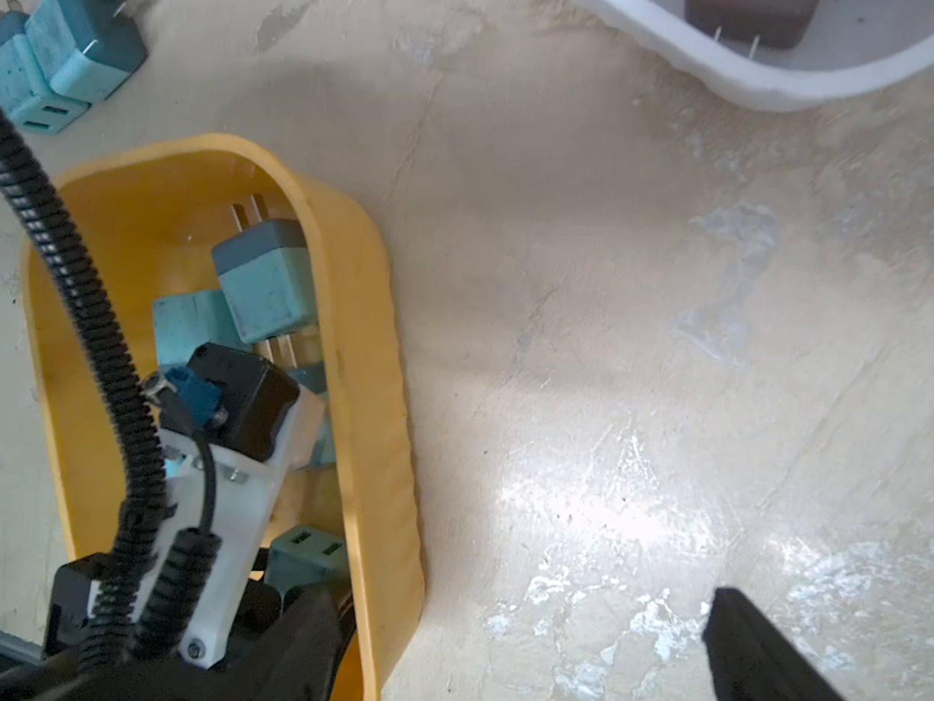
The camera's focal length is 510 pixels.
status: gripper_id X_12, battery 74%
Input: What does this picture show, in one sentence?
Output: A robot arm reaches over a yellow bin holding teal plug adapters on a worn, pale surface, with part of a white container at the top right.
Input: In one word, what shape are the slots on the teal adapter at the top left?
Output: Rectangular
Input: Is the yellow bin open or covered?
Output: The yellow bin is open at the top.
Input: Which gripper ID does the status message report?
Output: The status message reports gripper ID X_12.
Input: how far in front of the tool tip is the smooth white tub at (787, 92), along the approach
Reply in plain English.
Output: The forward offset of the smooth white tub at (787, 92) from the gripper's fingertips along the gripper's axis is 8.2 cm.
Input: How far should you strafe to line up with the smooth white tub at (787, 92)? Reply in plain English.
Output: The off-center distance of the smooth white tub at (787, 92) from the gripper centerline is 6.7 cm to the right.
